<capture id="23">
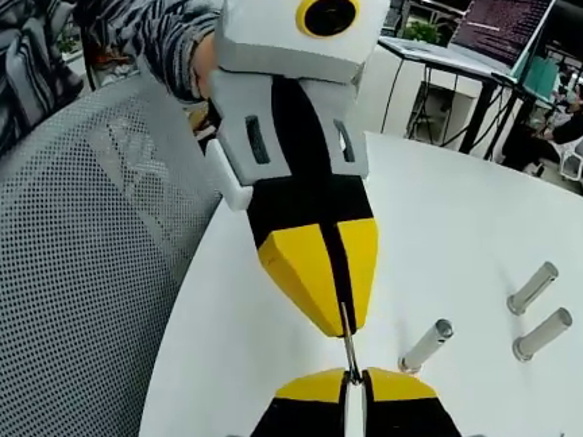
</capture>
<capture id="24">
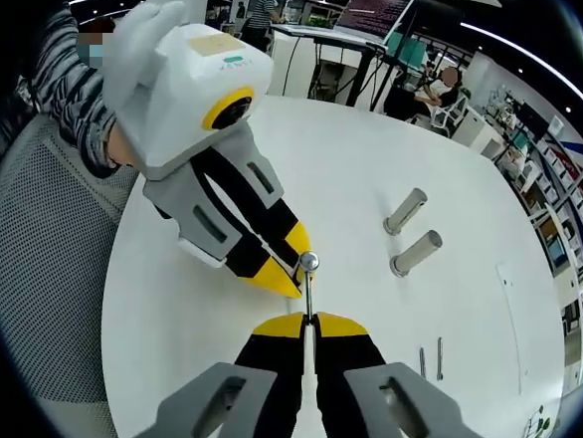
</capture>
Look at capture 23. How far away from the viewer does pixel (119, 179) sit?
It's about 20.8 centimeters away.

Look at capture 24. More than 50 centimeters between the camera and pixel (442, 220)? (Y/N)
N

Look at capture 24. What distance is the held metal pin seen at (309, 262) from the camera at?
About 12.7 centimeters.

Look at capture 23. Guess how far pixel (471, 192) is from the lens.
36.8 centimeters or so.

